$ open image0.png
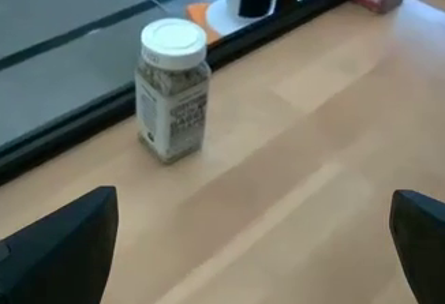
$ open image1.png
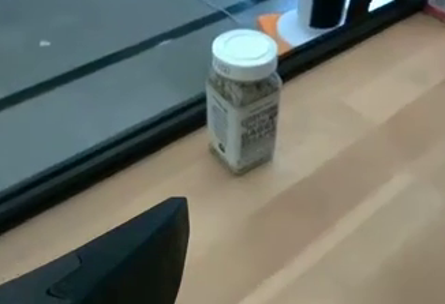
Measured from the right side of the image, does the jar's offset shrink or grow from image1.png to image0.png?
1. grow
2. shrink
1
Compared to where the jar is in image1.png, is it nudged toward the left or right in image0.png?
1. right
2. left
2
